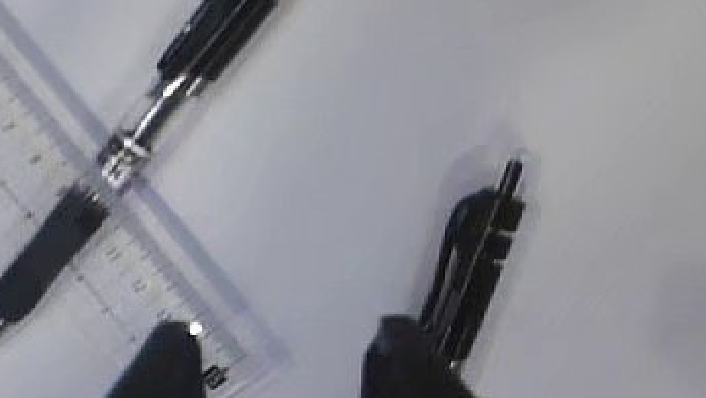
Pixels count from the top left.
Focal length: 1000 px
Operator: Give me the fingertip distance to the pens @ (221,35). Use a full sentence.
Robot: From the end effector fingertips to the pens @ (221,35) it is 12.8 cm.
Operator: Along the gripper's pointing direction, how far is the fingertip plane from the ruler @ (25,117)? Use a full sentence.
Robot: Along the gripper's pointing direction, the ruler @ (25,117) lies ahead of the fingertips by 12.8 cm.
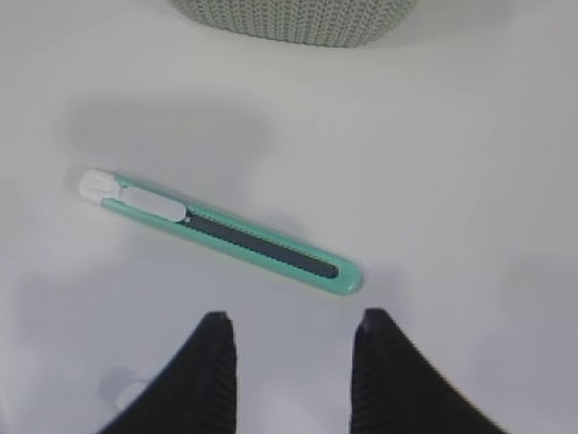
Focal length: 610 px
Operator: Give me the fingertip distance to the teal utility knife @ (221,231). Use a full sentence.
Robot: From the end effector fingertips to the teal utility knife @ (221,231) it is 15.1 cm.
